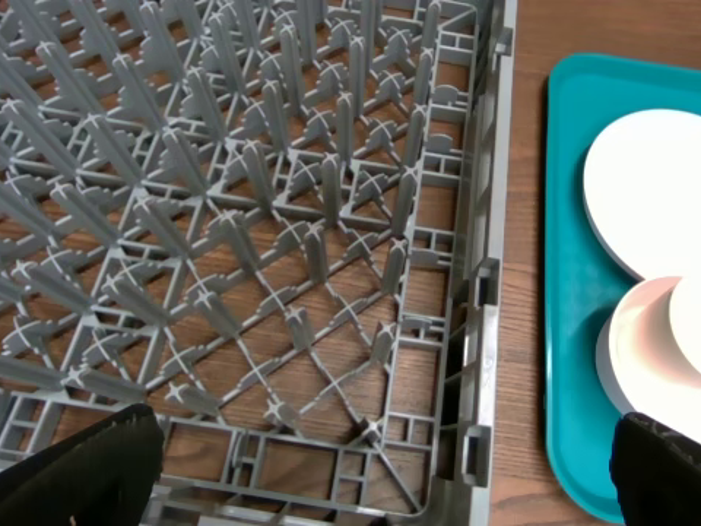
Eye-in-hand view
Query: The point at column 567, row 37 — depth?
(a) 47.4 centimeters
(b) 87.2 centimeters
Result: a
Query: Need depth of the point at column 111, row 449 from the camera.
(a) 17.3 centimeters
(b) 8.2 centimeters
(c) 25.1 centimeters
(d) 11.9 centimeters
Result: b
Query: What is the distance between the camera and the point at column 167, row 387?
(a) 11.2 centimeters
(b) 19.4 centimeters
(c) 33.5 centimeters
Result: c
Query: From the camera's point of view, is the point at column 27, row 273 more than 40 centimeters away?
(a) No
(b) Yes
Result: a
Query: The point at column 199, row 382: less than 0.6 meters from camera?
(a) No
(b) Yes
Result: b
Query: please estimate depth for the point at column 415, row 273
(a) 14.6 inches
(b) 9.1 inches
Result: a
